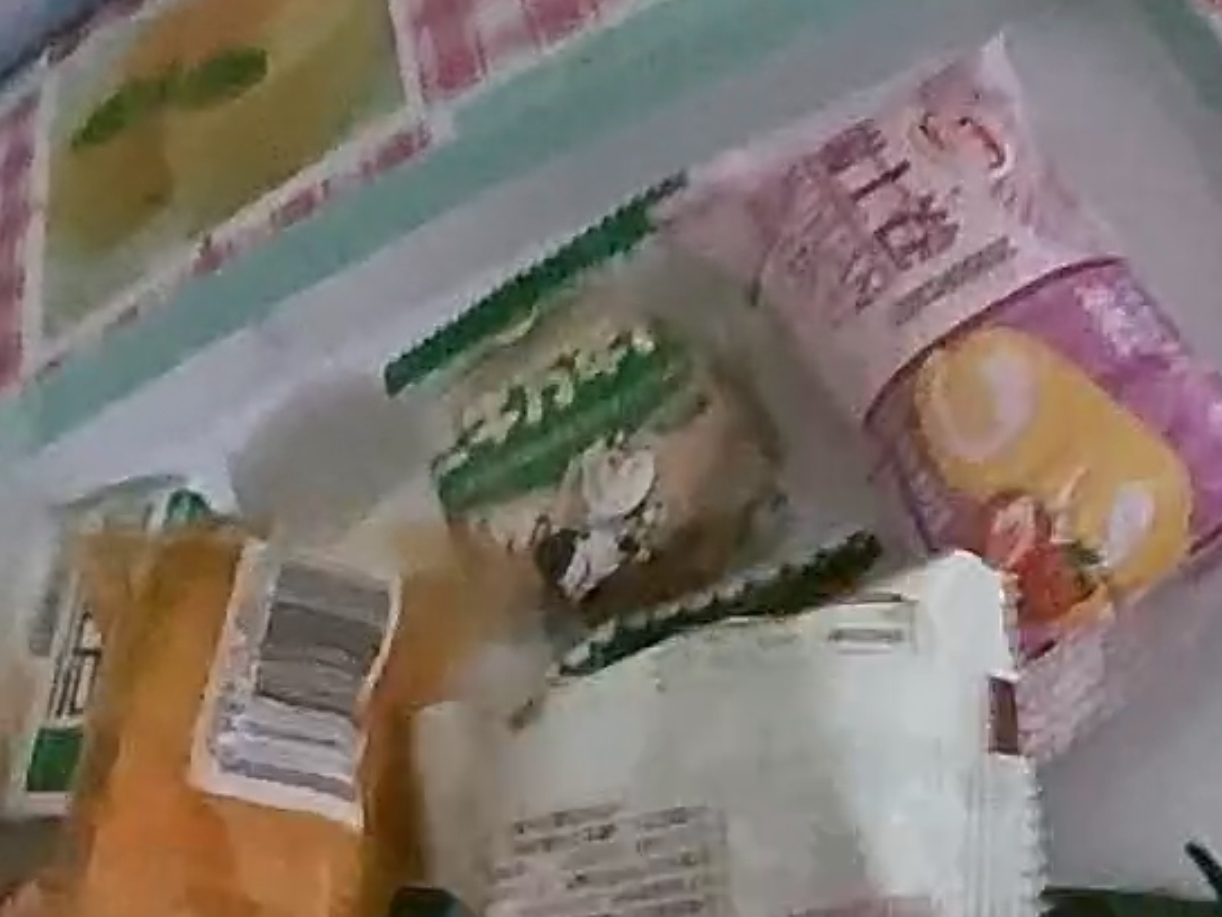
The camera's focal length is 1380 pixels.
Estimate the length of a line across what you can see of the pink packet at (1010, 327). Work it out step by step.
Real size ~ 4.2 cm
Edges: (876, 441), (1113, 241)
Apparent size = sqrt((1113 - 876)**2 + (441 - 241)**2) = 310 px
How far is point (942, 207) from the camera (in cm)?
18.4
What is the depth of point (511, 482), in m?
0.210
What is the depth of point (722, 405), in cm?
20.4
